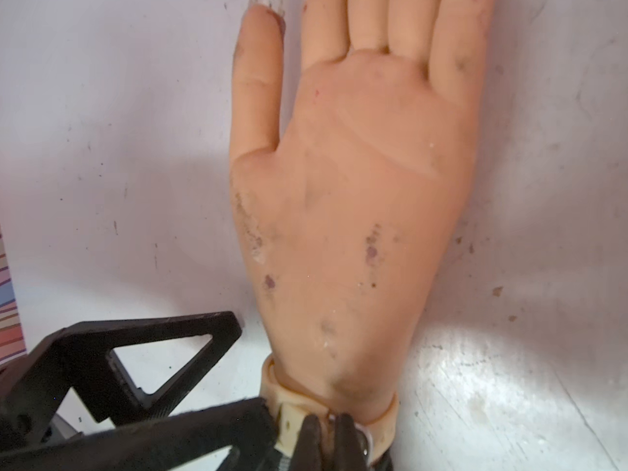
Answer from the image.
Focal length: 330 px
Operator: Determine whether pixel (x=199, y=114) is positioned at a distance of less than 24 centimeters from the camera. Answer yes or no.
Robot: Yes.
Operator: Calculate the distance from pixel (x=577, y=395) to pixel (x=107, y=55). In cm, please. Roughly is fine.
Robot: Roughly 30 centimeters.
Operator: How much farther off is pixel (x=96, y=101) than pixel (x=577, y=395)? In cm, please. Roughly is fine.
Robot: Roughly 15 centimeters.
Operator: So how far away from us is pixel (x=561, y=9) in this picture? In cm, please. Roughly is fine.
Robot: Roughly 9 centimeters.
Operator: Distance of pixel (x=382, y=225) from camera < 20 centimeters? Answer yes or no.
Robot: Yes.
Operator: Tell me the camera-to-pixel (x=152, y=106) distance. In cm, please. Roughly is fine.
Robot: Roughly 21 centimeters.
